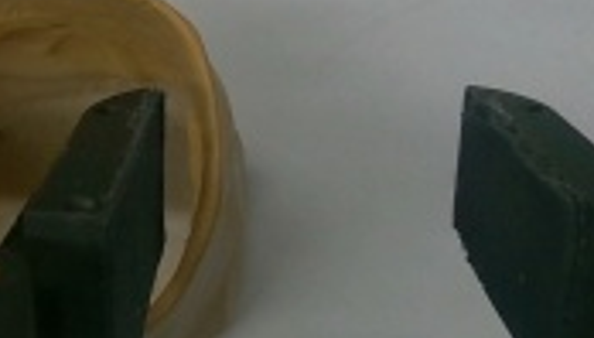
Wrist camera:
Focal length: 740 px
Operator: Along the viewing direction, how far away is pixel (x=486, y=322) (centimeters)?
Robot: about 17.7 centimeters
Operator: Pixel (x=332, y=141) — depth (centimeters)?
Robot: about 18.8 centimeters
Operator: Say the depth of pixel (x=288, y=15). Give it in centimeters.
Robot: about 19.7 centimeters
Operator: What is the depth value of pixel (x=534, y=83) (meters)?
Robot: about 0.191 meters
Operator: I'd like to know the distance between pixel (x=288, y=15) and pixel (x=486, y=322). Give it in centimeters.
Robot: about 9.1 centimeters
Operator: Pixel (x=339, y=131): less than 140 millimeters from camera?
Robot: no
